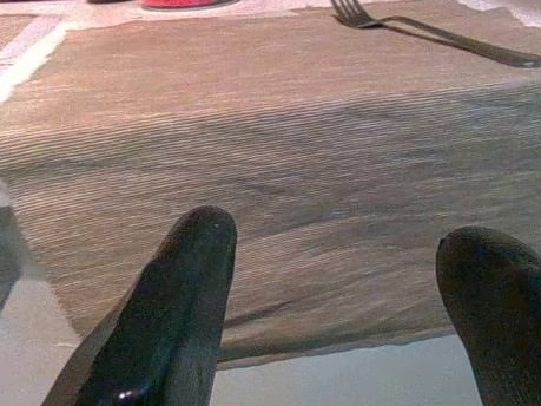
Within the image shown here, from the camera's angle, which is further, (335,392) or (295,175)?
(335,392)

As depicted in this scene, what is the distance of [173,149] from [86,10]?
14.57 inches

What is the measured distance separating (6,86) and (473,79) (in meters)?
0.256

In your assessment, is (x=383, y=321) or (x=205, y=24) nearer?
(x=383, y=321)

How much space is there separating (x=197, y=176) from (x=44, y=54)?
18.2 cm

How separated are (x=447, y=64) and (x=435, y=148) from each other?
5.5 centimetres

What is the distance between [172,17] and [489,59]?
0.988ft

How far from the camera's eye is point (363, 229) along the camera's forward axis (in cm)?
26.7

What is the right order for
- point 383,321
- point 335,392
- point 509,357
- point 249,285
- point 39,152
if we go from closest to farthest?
point 509,357
point 39,152
point 249,285
point 383,321
point 335,392

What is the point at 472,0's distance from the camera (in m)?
0.404

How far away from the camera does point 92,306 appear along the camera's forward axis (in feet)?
0.862

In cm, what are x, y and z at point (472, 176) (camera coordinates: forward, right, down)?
(25.4, 11.1, -1.5)

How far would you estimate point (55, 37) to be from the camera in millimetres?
391

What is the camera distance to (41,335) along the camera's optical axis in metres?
0.298

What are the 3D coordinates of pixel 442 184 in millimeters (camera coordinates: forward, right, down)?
(255, 95, -10)

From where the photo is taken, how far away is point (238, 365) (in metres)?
0.337

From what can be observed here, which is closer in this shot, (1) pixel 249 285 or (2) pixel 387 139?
(2) pixel 387 139

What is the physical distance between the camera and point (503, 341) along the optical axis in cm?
7.4

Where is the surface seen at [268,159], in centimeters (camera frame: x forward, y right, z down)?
(23.3, -0.1, -2.1)

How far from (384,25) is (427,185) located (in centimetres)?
15.7

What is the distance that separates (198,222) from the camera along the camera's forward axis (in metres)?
0.097

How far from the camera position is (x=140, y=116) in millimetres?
223

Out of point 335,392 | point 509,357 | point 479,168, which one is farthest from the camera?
point 335,392
